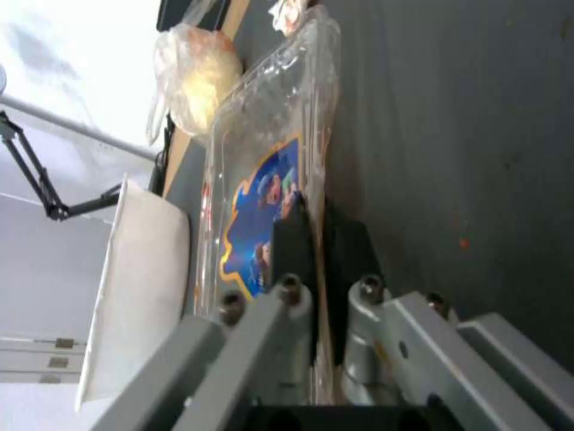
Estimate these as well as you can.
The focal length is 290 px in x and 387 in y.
1. the depth at the spot at (440, 365), in mm?
63mm
2. the depth at the spot at (525, 181), in mm?
88mm
3. the depth at the spot at (105, 336), in mm?
296mm
4. the depth at the spot at (47, 279), in mm?
994mm
5. the depth at the spot at (311, 146), in mm?
146mm
